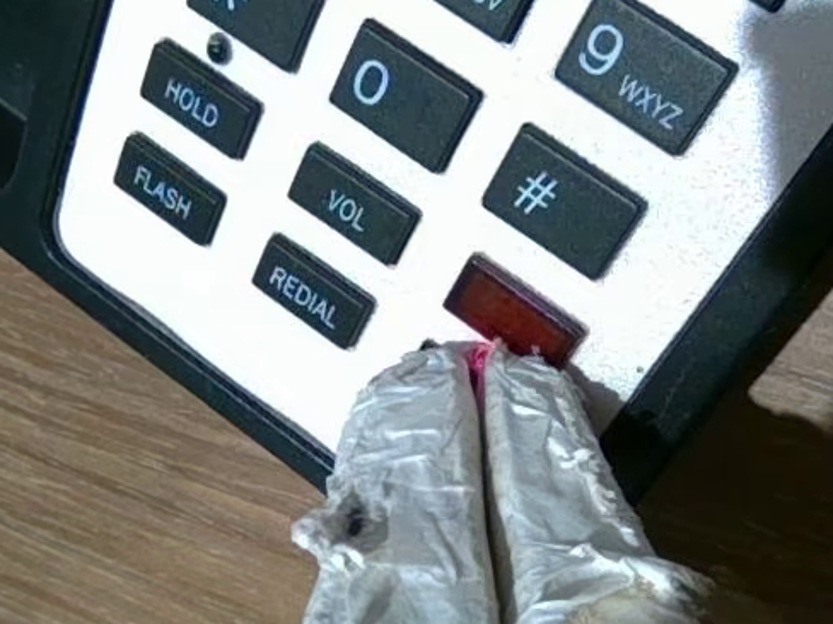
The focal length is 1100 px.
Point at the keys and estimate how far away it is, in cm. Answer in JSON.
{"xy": [407, 91], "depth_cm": 11.1}
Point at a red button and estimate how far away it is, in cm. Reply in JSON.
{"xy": [511, 309], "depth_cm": 11.6}
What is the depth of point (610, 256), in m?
0.110
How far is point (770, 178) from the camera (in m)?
0.101
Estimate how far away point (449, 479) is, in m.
0.100
